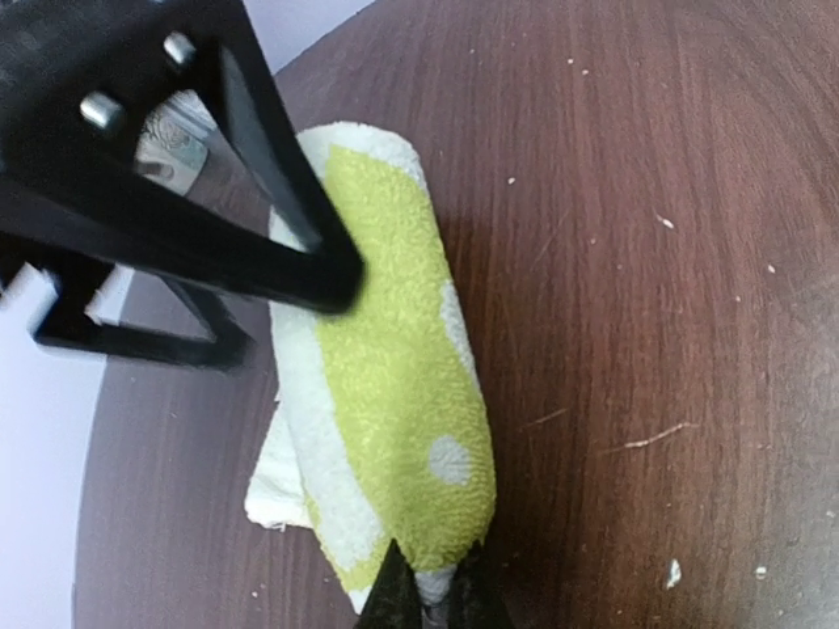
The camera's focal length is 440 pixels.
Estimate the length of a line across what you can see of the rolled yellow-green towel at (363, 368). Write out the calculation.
Physical size ≈ 4.8 cm
Endpoints: (274, 356), (479, 384)
Size in the image = √((479 − 274)² + (384 − 356)²) = 207 px
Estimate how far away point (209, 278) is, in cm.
7.2
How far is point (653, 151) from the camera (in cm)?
11.6
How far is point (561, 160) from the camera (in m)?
0.136
